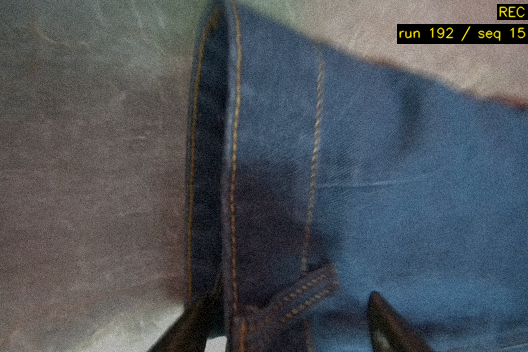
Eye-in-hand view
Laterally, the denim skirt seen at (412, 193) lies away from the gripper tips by 8.1cm right.
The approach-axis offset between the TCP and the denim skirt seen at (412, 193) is 5.5cm.
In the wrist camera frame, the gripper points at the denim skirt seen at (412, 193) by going up.
